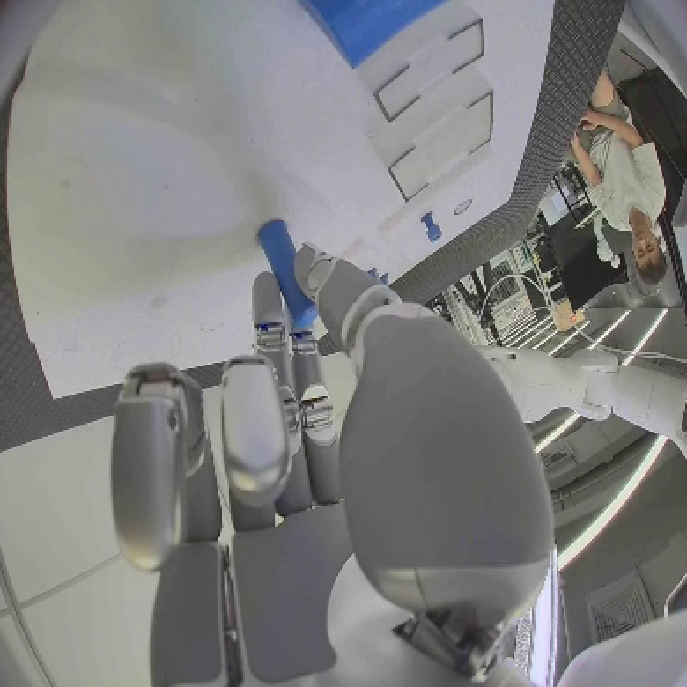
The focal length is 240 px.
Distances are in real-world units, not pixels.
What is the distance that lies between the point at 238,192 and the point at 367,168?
0.076 m

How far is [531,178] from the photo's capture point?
0.770ft

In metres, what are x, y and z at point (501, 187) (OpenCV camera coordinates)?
(0.182, -0.150, 0.221)

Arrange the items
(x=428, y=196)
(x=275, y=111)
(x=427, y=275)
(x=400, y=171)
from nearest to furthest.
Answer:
(x=275, y=111) < (x=400, y=171) < (x=428, y=196) < (x=427, y=275)

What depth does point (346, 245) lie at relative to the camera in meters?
0.203

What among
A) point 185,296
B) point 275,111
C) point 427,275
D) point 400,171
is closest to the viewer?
point 275,111

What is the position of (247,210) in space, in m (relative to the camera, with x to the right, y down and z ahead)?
(-0.052, -0.058, 0.117)

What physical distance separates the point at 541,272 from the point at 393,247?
3421mm

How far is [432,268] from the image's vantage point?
15.68 inches

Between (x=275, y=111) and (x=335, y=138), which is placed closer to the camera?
(x=275, y=111)

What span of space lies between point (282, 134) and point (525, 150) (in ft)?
0.822

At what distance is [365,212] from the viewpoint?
17.1cm

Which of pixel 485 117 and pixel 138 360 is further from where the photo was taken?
pixel 138 360

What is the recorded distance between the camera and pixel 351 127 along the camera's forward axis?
0.101m

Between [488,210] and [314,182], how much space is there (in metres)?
0.263

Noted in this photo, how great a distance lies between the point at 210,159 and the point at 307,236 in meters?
0.090

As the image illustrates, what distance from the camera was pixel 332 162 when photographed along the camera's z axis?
0.384ft

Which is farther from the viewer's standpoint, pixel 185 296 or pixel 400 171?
pixel 185 296

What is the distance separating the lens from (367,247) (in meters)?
0.219

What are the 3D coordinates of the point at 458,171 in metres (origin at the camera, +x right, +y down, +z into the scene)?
(0.092, -0.114, 0.162)

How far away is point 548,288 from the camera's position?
2463 millimetres

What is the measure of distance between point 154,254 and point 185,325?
85 millimetres

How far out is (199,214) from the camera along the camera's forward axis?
101 millimetres
